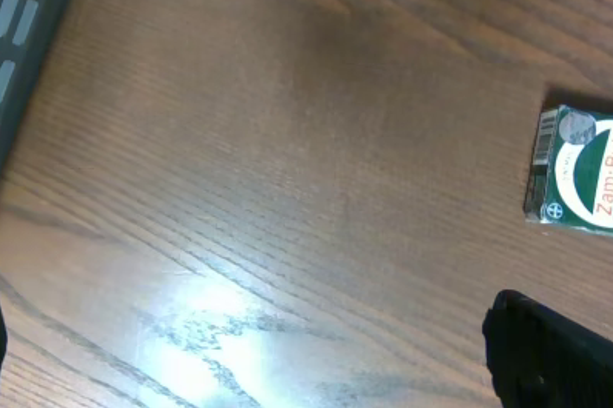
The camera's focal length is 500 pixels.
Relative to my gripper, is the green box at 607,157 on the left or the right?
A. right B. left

A

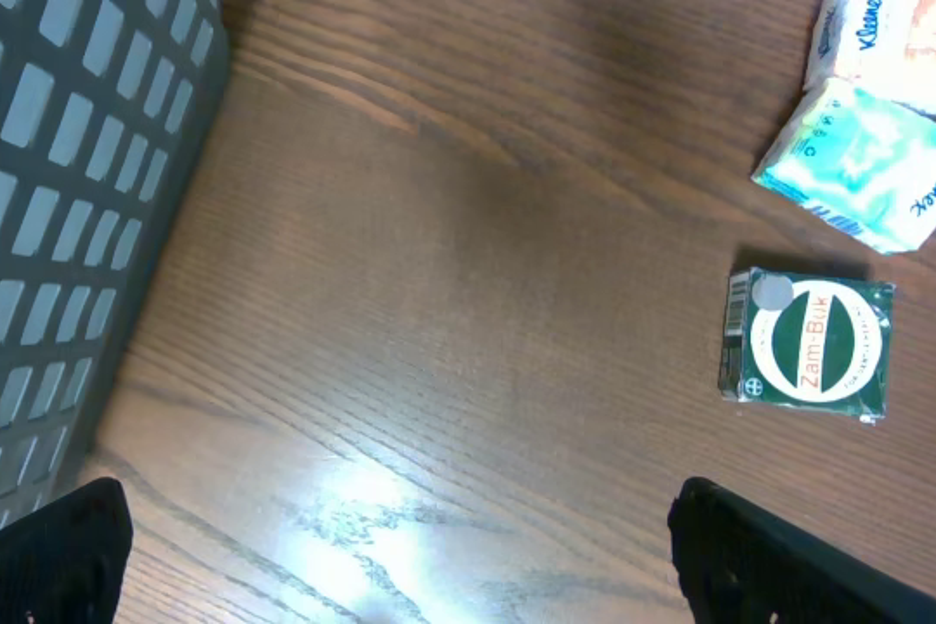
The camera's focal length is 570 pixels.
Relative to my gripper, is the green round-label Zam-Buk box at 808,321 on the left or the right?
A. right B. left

A

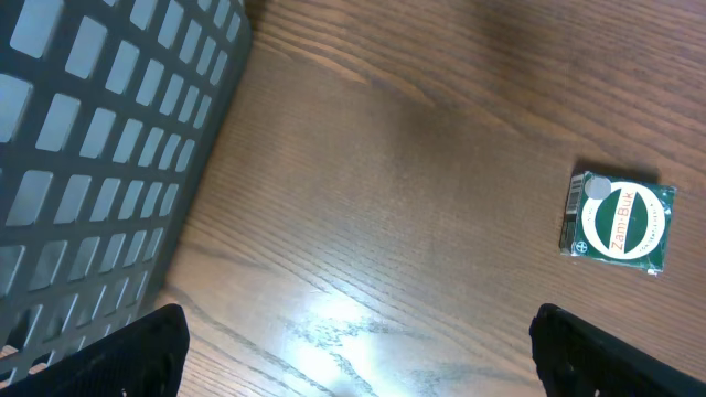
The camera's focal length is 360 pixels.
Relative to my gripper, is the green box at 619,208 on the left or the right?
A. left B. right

B

